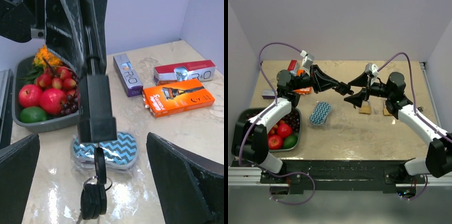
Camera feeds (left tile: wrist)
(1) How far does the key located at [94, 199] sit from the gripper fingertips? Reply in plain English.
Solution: The gap is 4.9 centimeters.
